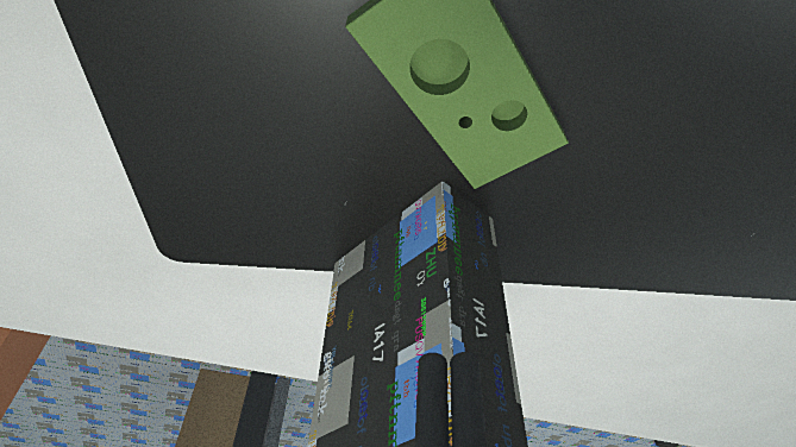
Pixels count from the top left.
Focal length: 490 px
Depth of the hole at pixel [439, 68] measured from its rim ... 0.5 inches
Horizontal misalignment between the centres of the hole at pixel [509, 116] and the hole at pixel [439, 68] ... 2.1 inches
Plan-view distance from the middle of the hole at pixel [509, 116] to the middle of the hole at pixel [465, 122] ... 1.1 inches
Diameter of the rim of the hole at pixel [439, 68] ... 1.4 inches
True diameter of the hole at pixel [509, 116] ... 0.9 inches
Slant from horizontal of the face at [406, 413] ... 90 degrees
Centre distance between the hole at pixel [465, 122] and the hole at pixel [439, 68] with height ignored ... 1.6 inches
